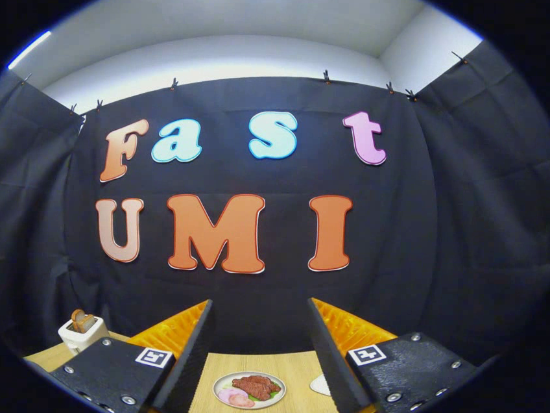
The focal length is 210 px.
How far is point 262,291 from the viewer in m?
0.71

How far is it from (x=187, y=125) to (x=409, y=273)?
3.887 feet

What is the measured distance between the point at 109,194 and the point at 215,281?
0.67 m

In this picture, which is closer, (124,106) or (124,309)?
(124,309)

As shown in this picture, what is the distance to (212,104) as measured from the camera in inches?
31.81

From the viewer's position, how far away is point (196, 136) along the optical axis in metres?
0.78

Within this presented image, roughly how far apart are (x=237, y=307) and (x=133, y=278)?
1.549ft

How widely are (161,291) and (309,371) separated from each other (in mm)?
658

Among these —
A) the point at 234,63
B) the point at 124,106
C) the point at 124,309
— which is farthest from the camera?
the point at 234,63

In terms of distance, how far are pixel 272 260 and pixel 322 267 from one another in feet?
0.61

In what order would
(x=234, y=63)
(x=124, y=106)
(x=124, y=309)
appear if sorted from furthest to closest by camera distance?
(x=234, y=63) → (x=124, y=106) → (x=124, y=309)

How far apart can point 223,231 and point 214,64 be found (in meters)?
1.06

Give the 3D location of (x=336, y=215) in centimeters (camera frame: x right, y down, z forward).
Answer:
(22.4, 3.5, 74.5)

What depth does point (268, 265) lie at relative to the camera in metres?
0.72

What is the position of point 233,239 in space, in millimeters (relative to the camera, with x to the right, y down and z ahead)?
(-146, 134, 725)

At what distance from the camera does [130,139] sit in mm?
782

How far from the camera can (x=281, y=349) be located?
682mm

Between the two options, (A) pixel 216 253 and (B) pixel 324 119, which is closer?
(A) pixel 216 253

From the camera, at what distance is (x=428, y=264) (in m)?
0.74

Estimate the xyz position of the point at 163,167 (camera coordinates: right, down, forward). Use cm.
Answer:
(-44.6, -18.7, 76.5)

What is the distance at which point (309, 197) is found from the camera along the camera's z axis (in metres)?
0.75

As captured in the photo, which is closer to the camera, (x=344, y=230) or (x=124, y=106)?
(x=344, y=230)

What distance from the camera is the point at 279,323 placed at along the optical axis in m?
0.70
